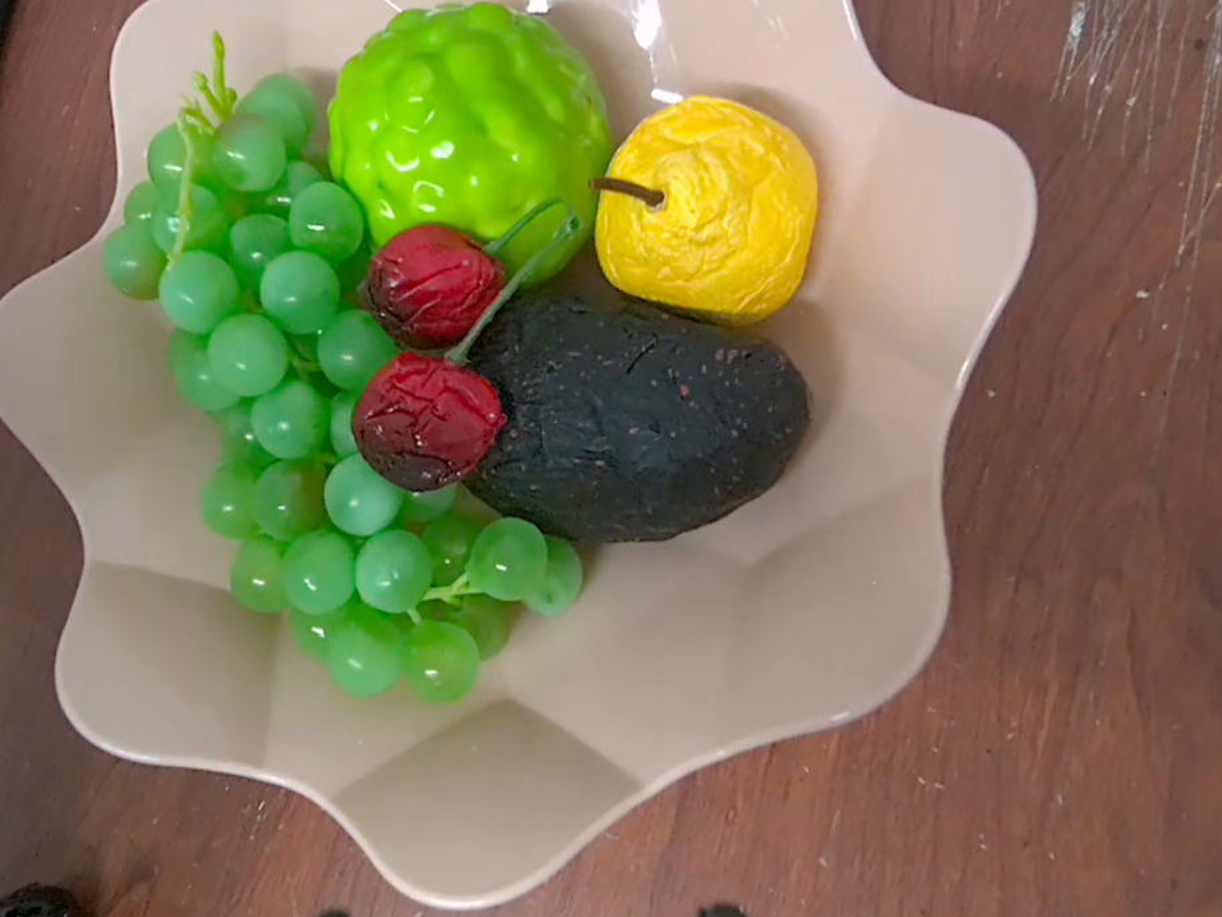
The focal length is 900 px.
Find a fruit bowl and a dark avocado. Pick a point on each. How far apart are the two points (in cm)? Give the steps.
Fruit bowl: pixel (734, 636), depth ≈ 20.7 cm
Dark avocado: pixel (653, 407), depth ≈ 20.0 cm
Gap across the image ≈ 5.3 cm
Depth gap = 20.7 - 20.0 = 0.7 cm
Total distance = √(gap across the image² + depth gap²) = √(5.3² + 0.7²) = 5.3 cm
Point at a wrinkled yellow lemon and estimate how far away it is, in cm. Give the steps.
Pixel: (707, 212)
Opposite edges: (608, 179), (812, 234)
Size in pixels = √((812 - 608)² + (234 - 179)²) = 211 px
Real size ≈ 5.0 cm
Distance = focal length · real size / size in pixels = 900 · 5.0 / 211 = 21.3 cm
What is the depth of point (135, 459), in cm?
24.9
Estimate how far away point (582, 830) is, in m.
0.181
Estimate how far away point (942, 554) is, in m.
0.177
